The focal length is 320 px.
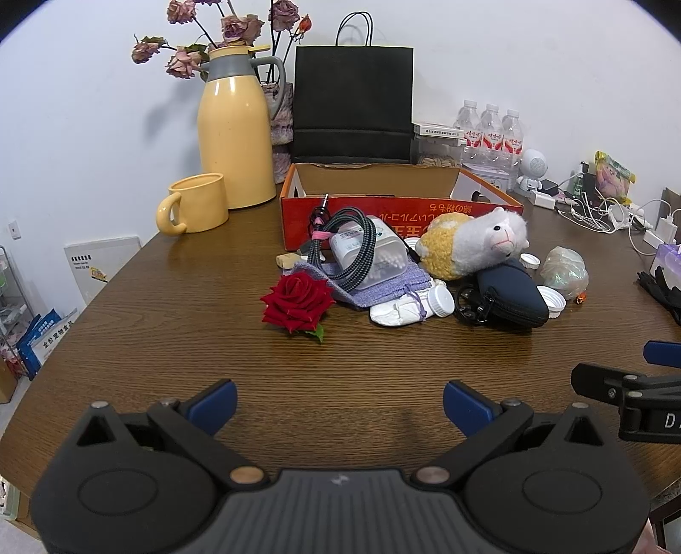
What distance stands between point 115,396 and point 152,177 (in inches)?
31.99

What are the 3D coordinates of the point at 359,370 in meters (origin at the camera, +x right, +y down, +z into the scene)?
(0.014, 0.048, 0.238)

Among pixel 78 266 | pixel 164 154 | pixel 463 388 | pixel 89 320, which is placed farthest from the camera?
pixel 78 266

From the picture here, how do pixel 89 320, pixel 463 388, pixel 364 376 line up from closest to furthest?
1. pixel 463 388
2. pixel 364 376
3. pixel 89 320

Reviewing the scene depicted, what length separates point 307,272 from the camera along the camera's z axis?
0.279 m

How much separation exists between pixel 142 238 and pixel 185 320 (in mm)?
810

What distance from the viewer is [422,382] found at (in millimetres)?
228

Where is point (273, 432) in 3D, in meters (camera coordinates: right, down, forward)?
(-0.045, 0.082, 0.194)

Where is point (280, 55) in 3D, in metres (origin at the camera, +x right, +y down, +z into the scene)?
(-0.147, -0.611, 0.573)

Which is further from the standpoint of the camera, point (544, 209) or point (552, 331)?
point (544, 209)

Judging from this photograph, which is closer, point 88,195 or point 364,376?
point 364,376

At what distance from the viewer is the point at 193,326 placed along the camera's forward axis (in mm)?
280

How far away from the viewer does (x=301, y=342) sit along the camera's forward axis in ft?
0.868

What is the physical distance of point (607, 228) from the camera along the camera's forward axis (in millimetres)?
569

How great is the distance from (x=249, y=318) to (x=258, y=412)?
0.357ft

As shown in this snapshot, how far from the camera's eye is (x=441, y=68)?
0.584 metres

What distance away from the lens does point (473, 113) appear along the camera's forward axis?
62.4cm

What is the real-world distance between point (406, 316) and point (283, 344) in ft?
0.358

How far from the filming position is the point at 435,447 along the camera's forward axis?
0.184m

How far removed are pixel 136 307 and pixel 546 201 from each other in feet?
2.754

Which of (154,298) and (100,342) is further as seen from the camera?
(154,298)

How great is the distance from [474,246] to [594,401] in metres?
0.185

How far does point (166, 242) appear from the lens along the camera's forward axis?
44.2cm
